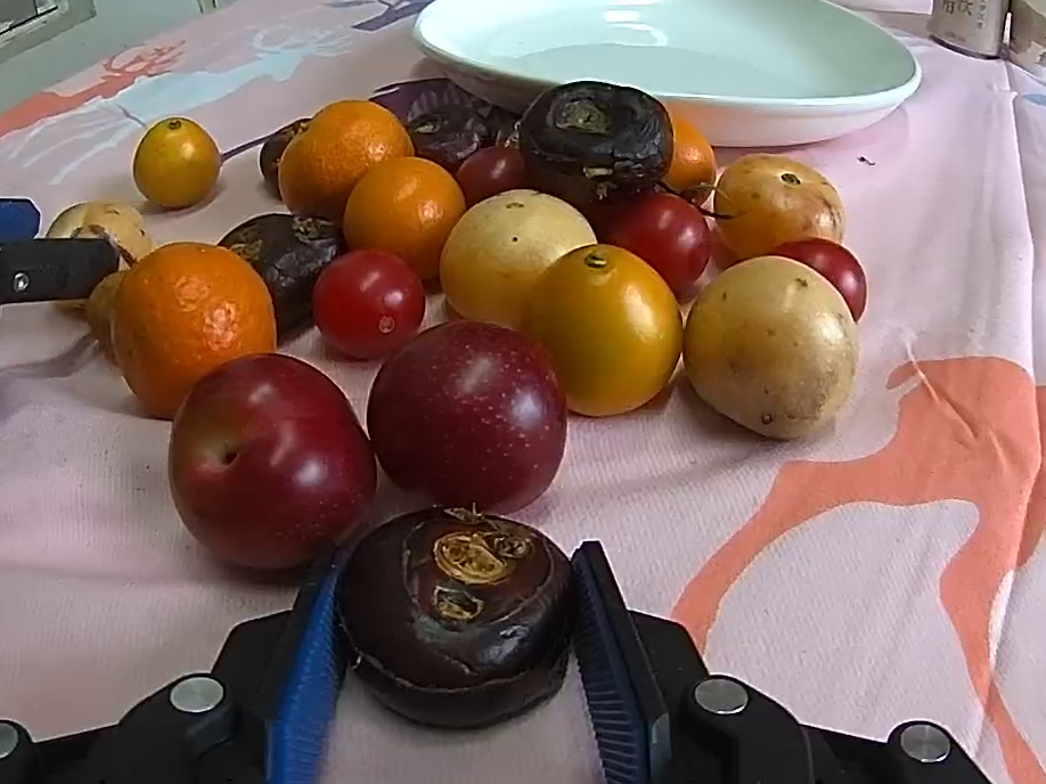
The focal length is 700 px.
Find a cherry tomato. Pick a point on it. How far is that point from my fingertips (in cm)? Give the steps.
Where the fingertips would meet: pixel (470, 580), depth ≈ 12.9 cm
Cherry tomato: pixel (367, 296), depth ≈ 17.4 cm
Forward = object depth − fingertip depth = 17.4 − 12.9 = 4.5 cm
Right of the fingertips ≈ -2.5 cm
Down from the fingertips ≈ -5.9 cm
Distance = √(forward² + right² + down²) = √(4.5² + (-2.5)² + (-5.9)²) = 7.8 cm
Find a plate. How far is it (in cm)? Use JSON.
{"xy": [766, 65], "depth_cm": 32.7}
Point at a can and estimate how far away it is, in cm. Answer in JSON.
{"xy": [969, 14], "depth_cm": 37.6}
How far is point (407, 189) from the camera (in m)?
0.19
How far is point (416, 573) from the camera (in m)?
0.11
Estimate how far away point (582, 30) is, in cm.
37.7
